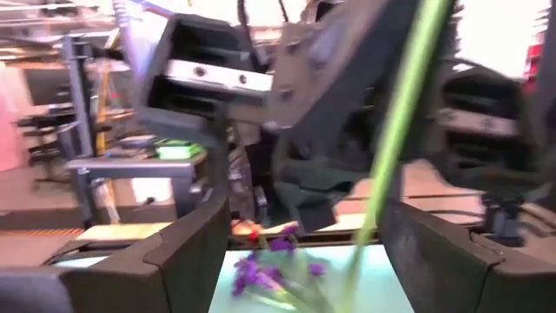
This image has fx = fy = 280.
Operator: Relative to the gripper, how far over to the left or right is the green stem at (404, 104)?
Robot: right by 3.2 centimetres
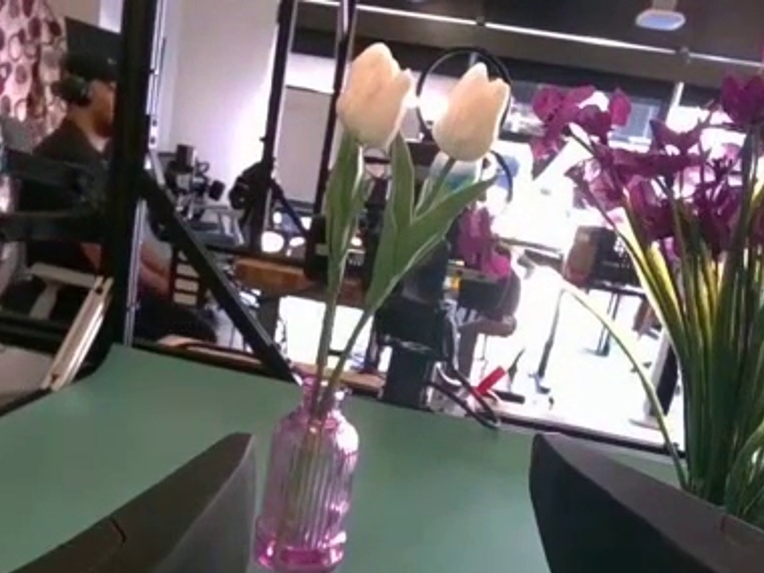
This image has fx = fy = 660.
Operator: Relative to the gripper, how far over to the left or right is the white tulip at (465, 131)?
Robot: right by 5.0 centimetres
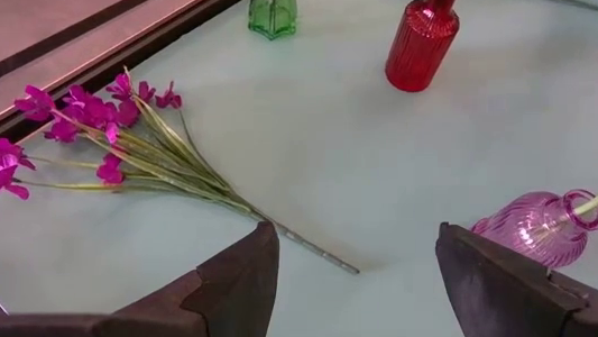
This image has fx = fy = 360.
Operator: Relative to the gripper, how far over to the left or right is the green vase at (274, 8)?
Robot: left by 7.5 centimetres
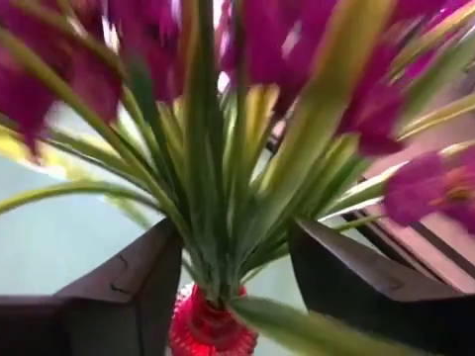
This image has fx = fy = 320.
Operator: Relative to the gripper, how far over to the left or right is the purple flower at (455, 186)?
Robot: right by 6.3 centimetres
